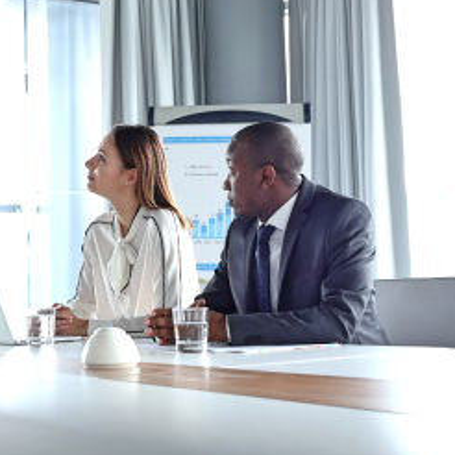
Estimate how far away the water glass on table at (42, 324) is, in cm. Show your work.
Opposite edges: (40, 308), (40, 345)
Physical size ≈ 9.0 cm
Size in pixels = 345 − 308 = 37 px
Focal length ≈ 980 px
Depth = focal length × physical size / size in pixels = 980 × 9.0 / 37 = 238.4 cm
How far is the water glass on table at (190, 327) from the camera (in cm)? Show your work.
Opposite edges: (190, 307), (190, 352)
Physical size ≈ 9.6 cm
Size in pixels = 352 − 307 = 45 px
Depth = focal length × physical size / size in pixels = 980 × 9.6 / 45 = 209.1 cm
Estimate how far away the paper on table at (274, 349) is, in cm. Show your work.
Opposite edges: (208, 348), (337, 348)
Physical size ≈ 27.7 cm
Size in pixels = 337 − 208 = 129 px
Depth = focal length × physical size / size in pixels = 980 × 27.7 / 129 = 210.4 cm
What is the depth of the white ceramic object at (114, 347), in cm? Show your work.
Opposite edges: (82, 350), (138, 351)
Physical size ≈ 9.9 cm
Size in pixels = √((138 − 82)² + (351 − 350)²) = 56 px
Depth = focal length × physical size / size in pixels = 980 × 9.9 / 56 = 173.2 cm
